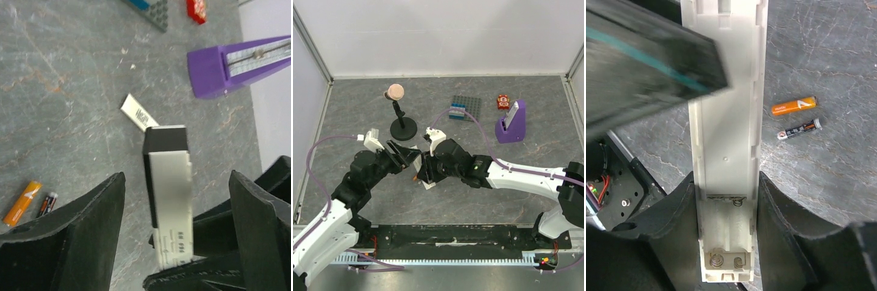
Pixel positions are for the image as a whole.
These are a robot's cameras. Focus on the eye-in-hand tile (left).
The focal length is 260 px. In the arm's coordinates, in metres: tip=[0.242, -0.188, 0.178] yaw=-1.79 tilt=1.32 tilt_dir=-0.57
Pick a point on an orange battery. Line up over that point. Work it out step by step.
Orange battery: at (22, 203)
Spot straight below the gripper: (37, 193)
Gap right in the picture ~ -0.012 m
Gap up in the picture ~ -0.009 m
Picture right, in the arm's axes = (cos(yaw), sin(yaw)) = (cos(-1.79), sin(-1.79)) = (-0.217, -0.976)
Picture up, in the arm's axes = (-sin(yaw), cos(yaw)) = (0.976, -0.217)
Move = gap right * picture right + gap up * picture up = -0.012 * (-0.217, -0.976) + (-0.009) * (0.976, -0.217) = (-0.006, 0.014) m
New position = tip + move = (0.242, -0.188) + (-0.006, 0.014) = (0.236, -0.174) m
Length of the move = sqrt((-0.006)**2 + 0.014**2) = 0.015 m
Lined up to begin with (within 0.02 m)? 0.015 < 0.02, so yes
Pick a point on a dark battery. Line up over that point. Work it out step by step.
Dark battery: at (47, 204)
Spot straight below the gripper: (37, 193)
Gap right in the picture ~ 0.012 m
Gap up in the picture ~ -0.009 m
Picture right, in the arm's axes = (cos(yaw), sin(yaw)) = (cos(-1.79), sin(-1.79)) = (-0.217, -0.976)
Picture up, in the arm's axes = (-sin(yaw), cos(yaw)) = (0.976, -0.217)
Move = gap right * picture right + gap up * picture up = 0.012 * (-0.217, -0.976) + (-0.009) * (0.976, -0.217) = (-0.011, -0.010) m
New position = tip + move = (0.242, -0.188) + (-0.011, -0.010) = (0.231, -0.198) m
Length of the move = sqrt((-0.011)**2 + (-0.010)**2) = 0.015 m
Lined up to begin with (within 0.02 m)? 0.015 < 0.02, so yes
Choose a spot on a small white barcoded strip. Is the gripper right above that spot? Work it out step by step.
Small white barcoded strip: at (138, 112)
Spot straight below the gripper: (37, 193)
Gap right in the picture ~ 0.127 m
Gap up in the picture ~ 0.125 m
Picture right, in the arm's axes = (cos(yaw), sin(yaw)) = (cos(-1.79), sin(-1.79)) = (-0.217, -0.976)
Picture up, in the arm's axes = (-sin(yaw), cos(yaw)) = (0.976, -0.217)
Move = gap right * picture right + gap up * picture up = 0.127 * (-0.217, -0.976) + 0.125 * (0.976, -0.217) = (0.094, -0.151) m
New position = tip + move = (0.242, -0.188) + (0.094, -0.151) = (0.336, -0.339) m
Length of the move = sqrt(0.094**2 + (-0.151)**2) = 0.178 m
Lined up (within 0.02 m)? 0.178 >= 0.02, so no
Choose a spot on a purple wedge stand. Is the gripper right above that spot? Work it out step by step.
Purple wedge stand: at (241, 63)
Spot straight below the gripper: (37, 193)
Gap right in the picture ~ 0.291 m
Gap up in the picture ~ 0.253 m
Picture right, in the arm's axes = (cos(yaw), sin(yaw)) = (cos(-1.79), sin(-1.79)) = (-0.217, -0.976)
Picture up, in the arm's axes = (-sin(yaw), cos(yaw)) = (0.976, -0.217)
Move = gap right * picture right + gap up * picture up = 0.291 * (-0.217, -0.976) + 0.253 * (0.976, -0.217) = (0.184, -0.339) m
New position = tip + move = (0.242, -0.188) + (0.184, -0.339) = (0.426, -0.527) m
Length of the move = sqrt(0.184**2 + (-0.339)**2) = 0.386 m
Lined up (within 0.02 m)? 0.386 >= 0.02, so no
